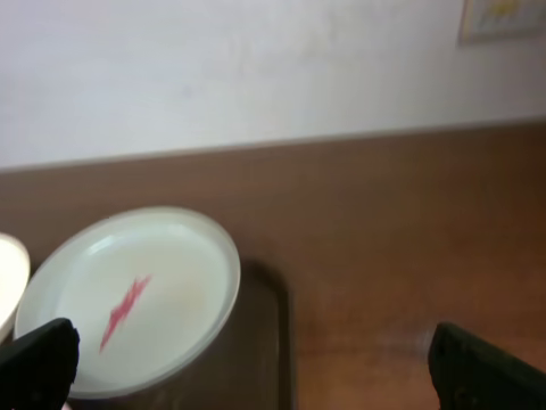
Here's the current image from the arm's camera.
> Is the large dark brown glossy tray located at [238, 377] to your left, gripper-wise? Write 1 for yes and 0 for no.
1
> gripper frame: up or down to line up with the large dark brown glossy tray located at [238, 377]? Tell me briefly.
The gripper should go down.
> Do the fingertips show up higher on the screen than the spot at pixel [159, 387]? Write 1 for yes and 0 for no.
1.
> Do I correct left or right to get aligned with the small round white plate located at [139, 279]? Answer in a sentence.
For the small round white plate located at [139, 279], it's left.
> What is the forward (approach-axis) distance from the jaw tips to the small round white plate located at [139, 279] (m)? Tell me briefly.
Something like 0.210 m.
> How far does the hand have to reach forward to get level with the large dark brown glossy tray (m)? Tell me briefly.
0.118 m.
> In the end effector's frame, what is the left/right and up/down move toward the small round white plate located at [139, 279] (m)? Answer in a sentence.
It's 0.106 m to the left and 0.135 m down in the gripper's frame.
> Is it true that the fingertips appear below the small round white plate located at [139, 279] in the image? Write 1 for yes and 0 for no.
1.
